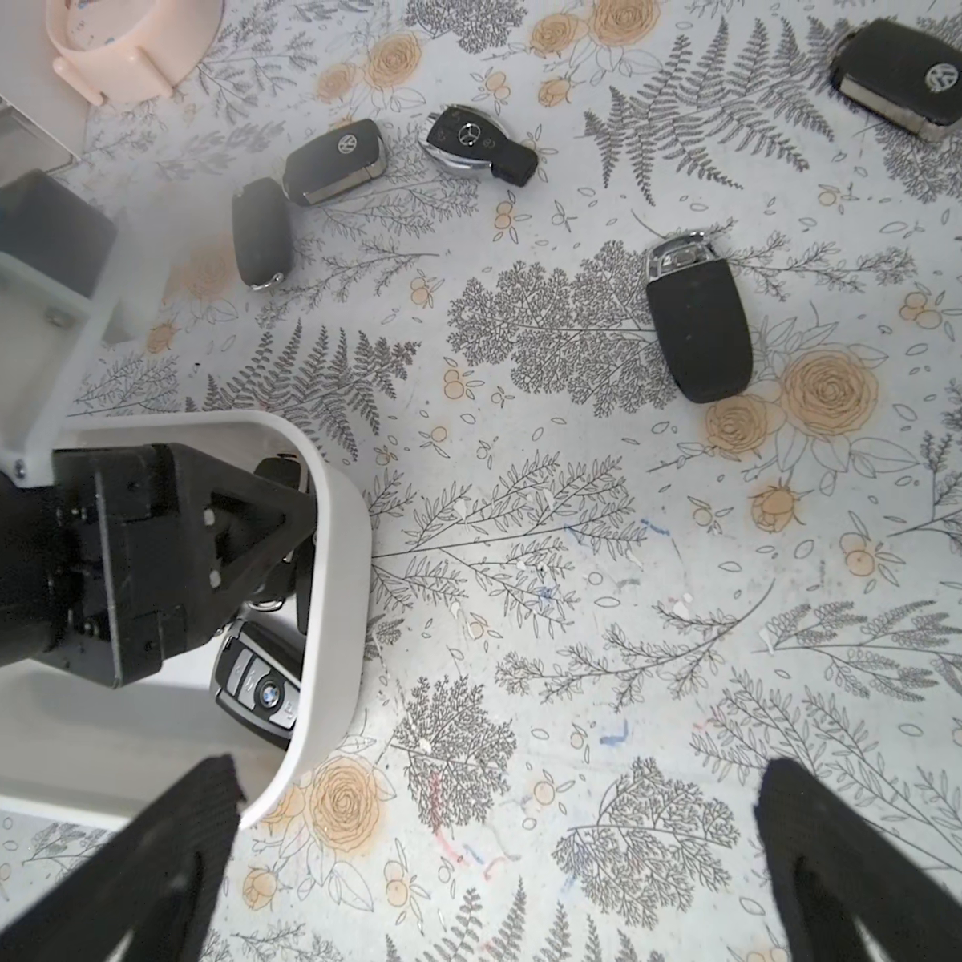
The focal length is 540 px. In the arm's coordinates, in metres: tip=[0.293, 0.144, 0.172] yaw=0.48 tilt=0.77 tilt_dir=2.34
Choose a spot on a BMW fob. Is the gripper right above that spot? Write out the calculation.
BMW fob: at (260, 688)
Where the gripper would land: (591, 702)
Error right in the picture ~ -0.157 m
Error up in the picture ~ 0.002 m
Picture right, in the arm's axes = (cos(yaw), sin(yaw)) = (cos(0.48), sin(0.48)) = (0.887, 0.462)
Picture up, in the arm's axes = (-sin(yaw), cos(yaw)) = (-0.462, 0.887)
Move = error right * picture right + error up * picture up = -0.157 * (0.887, 0.462) + 0.002 * (-0.462, 0.887) = (-0.140, -0.071) m
Goal = tip + move = (0.293, 0.144) + (-0.140, -0.071) = (0.153, 0.073) m
Distance to move = sqrt((-0.140)**2 + (-0.071)**2) = 0.157 m
Lined up (within 0.02 m)? 0.157 >= 0.02, so no
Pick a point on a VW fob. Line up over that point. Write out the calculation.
VW fob: at (914, 74)
Where the gripper would land: (591, 702)
Error right in the picture ~ 0.159 m
Error up in the picture ~ 0.261 m
Picture right, in the arm's axes = (cos(yaw), sin(yaw)) = (cos(0.48), sin(0.48)) = (0.887, 0.462)
Picture up, in the arm's axes = (-sin(yaw), cos(yaw)) = (-0.462, 0.887)
Move = error right * picture right + error up * picture up = 0.159 * (0.887, 0.462) + 0.261 * (-0.462, 0.887) = (0.020, 0.305) m
Goal = tip + move = (0.293, 0.144) + (0.020, 0.305) = (0.313, 0.449) m
Distance to move = sqrt(0.020**2 + 0.305**2) = 0.306 m
Already lined up (within 0.02 m)? 0.306 >= 0.02, so no
